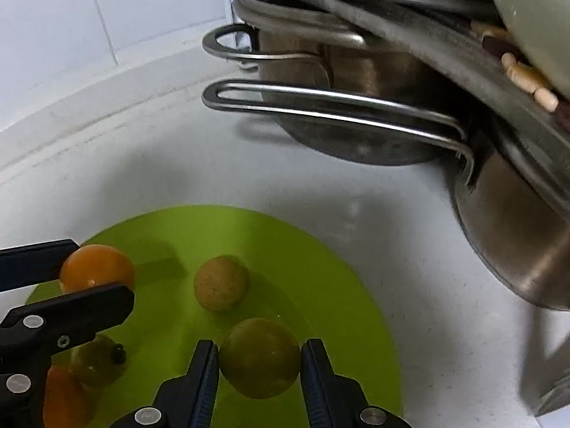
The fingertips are 50 mm off the countertop.
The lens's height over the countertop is 178 mm.
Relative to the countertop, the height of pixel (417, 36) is 125 mm.
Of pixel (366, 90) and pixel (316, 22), pixel (316, 22) is higher.
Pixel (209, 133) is 0 mm above the countertop.
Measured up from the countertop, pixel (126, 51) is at 58 mm.
